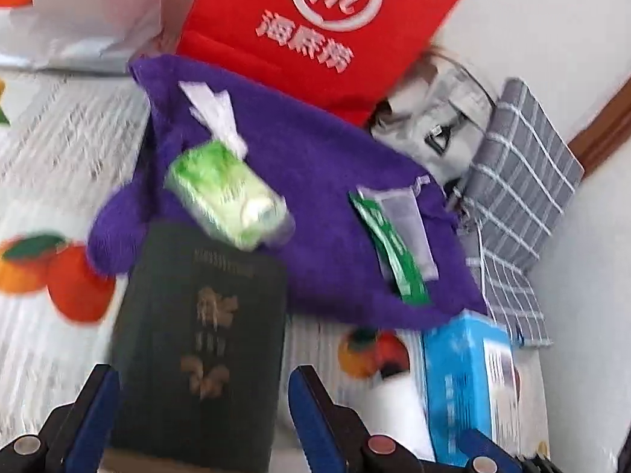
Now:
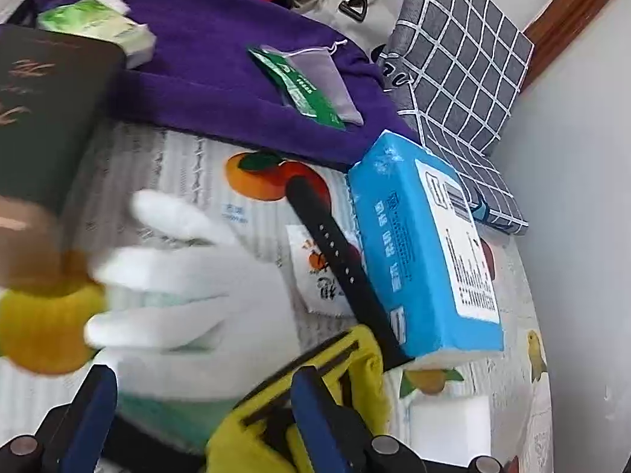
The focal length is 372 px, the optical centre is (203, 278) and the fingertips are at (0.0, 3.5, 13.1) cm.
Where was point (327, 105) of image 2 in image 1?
[415, 268]
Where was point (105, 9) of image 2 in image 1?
[234, 161]
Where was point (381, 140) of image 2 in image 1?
[460, 322]
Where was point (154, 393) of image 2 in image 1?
out of view
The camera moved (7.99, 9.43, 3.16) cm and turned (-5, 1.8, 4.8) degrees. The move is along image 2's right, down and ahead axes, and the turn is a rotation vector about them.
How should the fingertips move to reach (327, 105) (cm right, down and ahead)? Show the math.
In image 1: (415, 268)
Lens distortion: too large to triangulate
Depth by eye ≈ 27.7 cm
Right of the camera ≈ 10.5 cm
Down from the camera ≈ -14.6 cm
From the fingertips = (right, down, depth) - fingertips = (10.5, -14.6, 27.7) - (0.0, 3.5, 13.1) = (10.5, -18.1, 14.6) cm
Between the fingers? no
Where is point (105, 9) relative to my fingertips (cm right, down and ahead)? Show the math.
In image 1: (234, 161)
Lens distortion: too large to triangulate
Depth by eye ≈ 21.3 cm
Right of the camera ≈ -7.2 cm
Down from the camera ≈ -19.7 cm
From the fingertips = (right, down, depth) - fingertips = (-7.2, -19.7, 21.3) - (0.0, 3.5, 13.1) = (-7.2, -23.2, 8.2) cm
Between the fingers? no
